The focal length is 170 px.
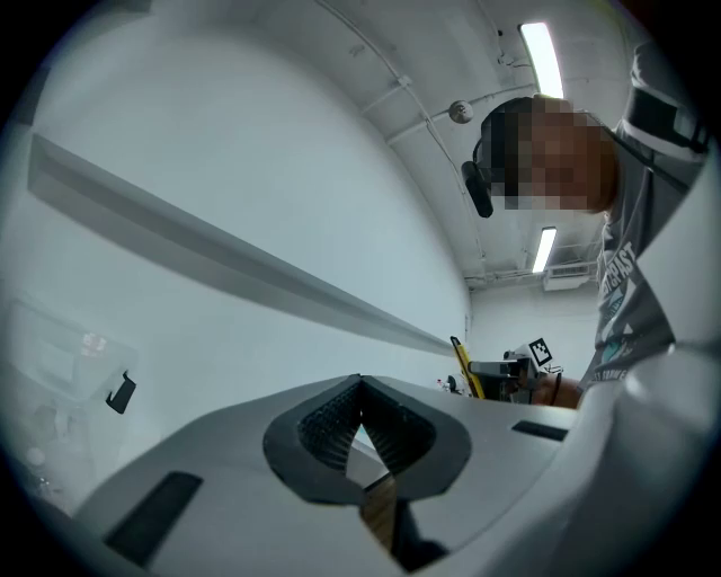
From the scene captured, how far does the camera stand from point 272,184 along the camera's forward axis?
545 mm

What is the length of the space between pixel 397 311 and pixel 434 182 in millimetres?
1572

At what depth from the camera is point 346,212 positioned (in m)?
0.827

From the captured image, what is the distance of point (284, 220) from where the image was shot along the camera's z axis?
0.582 m

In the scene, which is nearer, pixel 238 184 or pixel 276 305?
pixel 238 184

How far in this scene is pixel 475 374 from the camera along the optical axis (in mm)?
270

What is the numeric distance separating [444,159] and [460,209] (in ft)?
2.378

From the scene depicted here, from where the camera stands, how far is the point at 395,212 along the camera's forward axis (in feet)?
4.037

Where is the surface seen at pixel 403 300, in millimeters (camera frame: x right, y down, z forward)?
(308, 57, 1168)

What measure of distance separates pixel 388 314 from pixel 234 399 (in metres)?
0.892

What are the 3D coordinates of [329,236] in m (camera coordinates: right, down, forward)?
(-0.136, -0.252, 0.735)

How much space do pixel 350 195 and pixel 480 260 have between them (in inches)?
107.75

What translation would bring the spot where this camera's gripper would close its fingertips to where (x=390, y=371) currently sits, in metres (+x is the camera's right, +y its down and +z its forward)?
(0.220, 0.538, 1.084)

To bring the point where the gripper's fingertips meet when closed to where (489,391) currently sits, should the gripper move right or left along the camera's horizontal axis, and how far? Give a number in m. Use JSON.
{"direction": "right", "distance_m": 0.251}

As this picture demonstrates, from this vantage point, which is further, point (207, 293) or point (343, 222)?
point (343, 222)

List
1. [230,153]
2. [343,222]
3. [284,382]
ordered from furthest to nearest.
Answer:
[343,222] > [284,382] > [230,153]

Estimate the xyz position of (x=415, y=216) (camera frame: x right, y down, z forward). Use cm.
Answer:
(53.0, -72.4, 151.2)

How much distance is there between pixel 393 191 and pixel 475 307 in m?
3.614

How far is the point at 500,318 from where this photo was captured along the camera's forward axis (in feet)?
10.267

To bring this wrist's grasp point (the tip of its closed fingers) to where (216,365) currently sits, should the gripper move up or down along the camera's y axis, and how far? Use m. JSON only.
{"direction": "down", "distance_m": 0.210}

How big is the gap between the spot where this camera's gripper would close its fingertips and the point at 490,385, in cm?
32.3

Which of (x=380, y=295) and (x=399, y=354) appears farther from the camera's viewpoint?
(x=399, y=354)

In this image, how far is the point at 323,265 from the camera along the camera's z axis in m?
0.700

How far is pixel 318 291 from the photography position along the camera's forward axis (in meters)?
0.807

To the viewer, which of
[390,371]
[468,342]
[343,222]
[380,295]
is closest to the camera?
[343,222]

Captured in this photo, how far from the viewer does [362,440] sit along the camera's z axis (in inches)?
29.02

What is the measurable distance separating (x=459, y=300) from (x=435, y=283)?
1301mm
